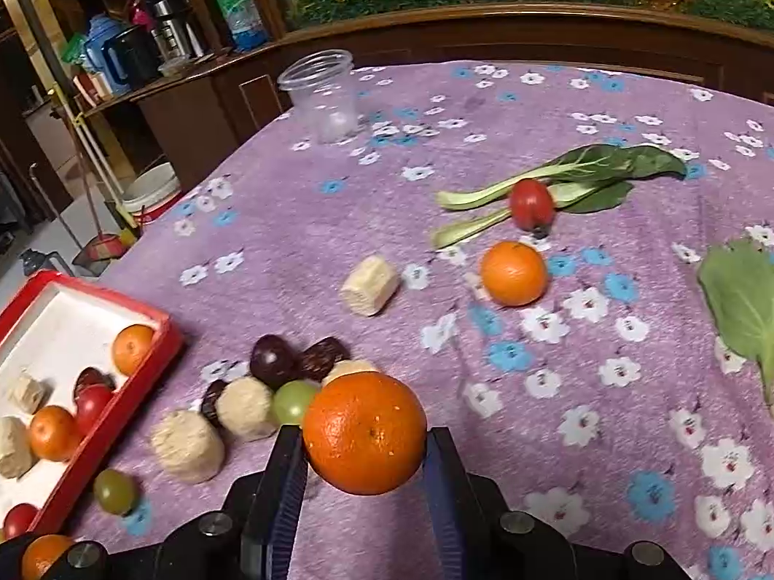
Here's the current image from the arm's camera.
- Where would you grab the tray at column 68, row 339, its left or right side, to pull it in toward the middle of the image? Return JSON.
- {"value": "right"}
- Suppose the tray at column 68, row 339 and a cup placed at the exact middle of the image trade positions. Which way does the cup travel, right or left? Return JSON.
- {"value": "left"}
- By the rule that equal-sized things look smaller with distance, which of two equal-sized objects at these positions would seem largest, the tangerine at column 364, row 428 or the green tomato at column 295, row 396? Return JSON.
- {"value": "the tangerine"}
